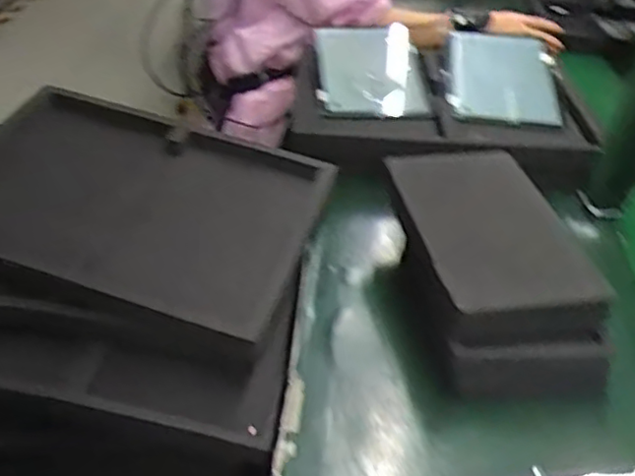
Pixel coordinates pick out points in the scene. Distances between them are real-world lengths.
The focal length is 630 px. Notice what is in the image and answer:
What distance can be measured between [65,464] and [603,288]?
642 mm

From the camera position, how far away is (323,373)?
64.3 centimetres

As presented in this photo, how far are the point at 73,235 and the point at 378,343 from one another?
380 mm

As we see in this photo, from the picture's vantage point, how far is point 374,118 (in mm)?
949

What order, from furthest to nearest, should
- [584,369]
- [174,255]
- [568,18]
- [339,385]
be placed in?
[568,18] → [174,255] → [339,385] → [584,369]

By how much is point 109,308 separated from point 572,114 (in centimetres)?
69.3

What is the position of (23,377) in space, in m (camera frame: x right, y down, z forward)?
(-0.310, 0.147, 0.651)

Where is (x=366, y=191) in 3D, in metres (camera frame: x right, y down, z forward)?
(0.069, -0.066, 0.890)

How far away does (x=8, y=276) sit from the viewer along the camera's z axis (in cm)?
67.8

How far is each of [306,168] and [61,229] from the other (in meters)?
0.310

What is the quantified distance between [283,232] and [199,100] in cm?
86.6

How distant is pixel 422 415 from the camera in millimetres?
630

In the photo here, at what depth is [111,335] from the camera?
2.214 feet

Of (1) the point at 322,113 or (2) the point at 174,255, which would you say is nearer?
(2) the point at 174,255

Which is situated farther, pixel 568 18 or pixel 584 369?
pixel 568 18

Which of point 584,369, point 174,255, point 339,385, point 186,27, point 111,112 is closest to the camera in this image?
point 584,369

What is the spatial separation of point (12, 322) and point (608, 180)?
724 mm

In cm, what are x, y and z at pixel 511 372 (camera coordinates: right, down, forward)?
(17.7, 12.3, 58.8)

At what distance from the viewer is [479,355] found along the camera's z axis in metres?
0.589

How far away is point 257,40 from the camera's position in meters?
1.338

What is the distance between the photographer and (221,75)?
4.526 ft

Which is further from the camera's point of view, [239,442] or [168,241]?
[168,241]

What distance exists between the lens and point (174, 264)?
2.386 feet
